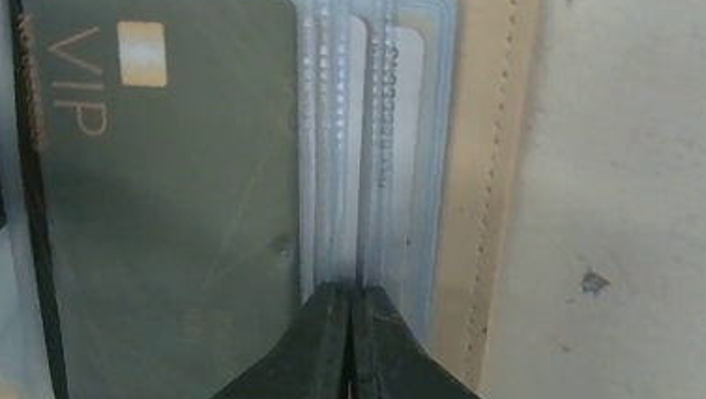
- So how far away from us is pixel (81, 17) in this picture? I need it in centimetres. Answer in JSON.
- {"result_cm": 15}
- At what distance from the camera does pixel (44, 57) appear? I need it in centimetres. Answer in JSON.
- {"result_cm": 15}
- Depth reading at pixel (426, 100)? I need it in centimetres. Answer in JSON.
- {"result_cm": 15}
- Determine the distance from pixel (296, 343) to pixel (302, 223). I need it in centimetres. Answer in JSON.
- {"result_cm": 4}
